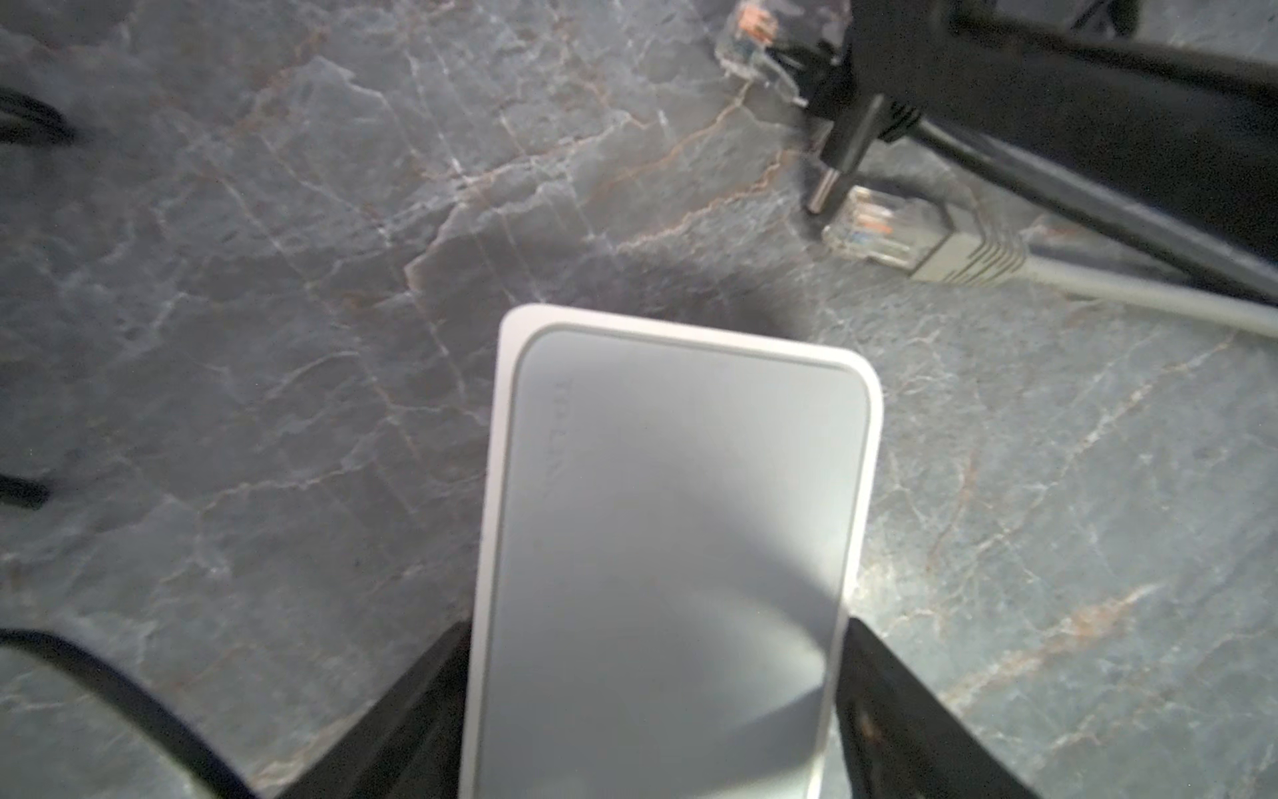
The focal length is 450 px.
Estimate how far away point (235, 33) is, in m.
0.081
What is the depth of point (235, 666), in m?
0.092
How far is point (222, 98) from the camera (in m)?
0.081
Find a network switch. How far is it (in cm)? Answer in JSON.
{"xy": [677, 485], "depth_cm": 7.8}
